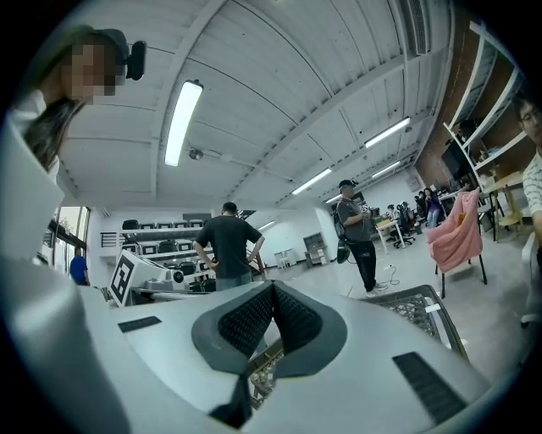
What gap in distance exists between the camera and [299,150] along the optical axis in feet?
8.70

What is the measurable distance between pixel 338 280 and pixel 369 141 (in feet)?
10.58

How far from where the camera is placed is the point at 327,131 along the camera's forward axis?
7.382ft

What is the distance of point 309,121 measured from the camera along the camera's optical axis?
5.938 feet

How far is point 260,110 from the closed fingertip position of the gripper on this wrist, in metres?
2.23

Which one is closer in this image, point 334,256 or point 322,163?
point 322,163

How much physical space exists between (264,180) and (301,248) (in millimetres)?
3220

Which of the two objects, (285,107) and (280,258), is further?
(280,258)

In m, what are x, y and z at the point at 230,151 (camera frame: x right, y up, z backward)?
(-0.803, 1.252, -2.187)

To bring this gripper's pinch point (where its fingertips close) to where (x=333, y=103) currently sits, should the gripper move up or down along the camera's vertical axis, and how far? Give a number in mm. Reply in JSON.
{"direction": "up", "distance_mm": 1842}

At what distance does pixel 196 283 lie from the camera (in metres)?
2.09

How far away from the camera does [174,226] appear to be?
7.041ft

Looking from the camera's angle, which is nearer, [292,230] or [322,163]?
[322,163]

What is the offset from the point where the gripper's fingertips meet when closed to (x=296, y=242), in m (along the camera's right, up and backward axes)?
(0.992, -0.970, -5.169)

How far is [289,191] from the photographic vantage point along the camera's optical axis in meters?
4.45

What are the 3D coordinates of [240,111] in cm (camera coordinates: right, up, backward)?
(-48.5, 154.6, -151.6)

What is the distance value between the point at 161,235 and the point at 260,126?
2.72 meters

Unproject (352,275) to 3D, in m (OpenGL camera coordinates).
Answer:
(1.833, -1.346, -2.535)

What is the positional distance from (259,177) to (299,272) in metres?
3.82

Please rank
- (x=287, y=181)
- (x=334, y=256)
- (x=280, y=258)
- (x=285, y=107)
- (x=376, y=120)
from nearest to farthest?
(x=285, y=107), (x=376, y=120), (x=287, y=181), (x=334, y=256), (x=280, y=258)

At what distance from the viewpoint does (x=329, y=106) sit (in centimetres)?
154.5

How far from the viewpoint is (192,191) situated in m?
2.87

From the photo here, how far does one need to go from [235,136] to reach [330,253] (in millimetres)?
4843

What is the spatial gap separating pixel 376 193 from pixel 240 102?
6312 millimetres

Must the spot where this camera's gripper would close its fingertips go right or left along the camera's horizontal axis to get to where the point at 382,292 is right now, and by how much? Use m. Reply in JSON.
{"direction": "right", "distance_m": 1.584}

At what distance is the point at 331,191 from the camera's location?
17.663ft

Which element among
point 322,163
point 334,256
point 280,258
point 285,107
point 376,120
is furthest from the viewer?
point 280,258
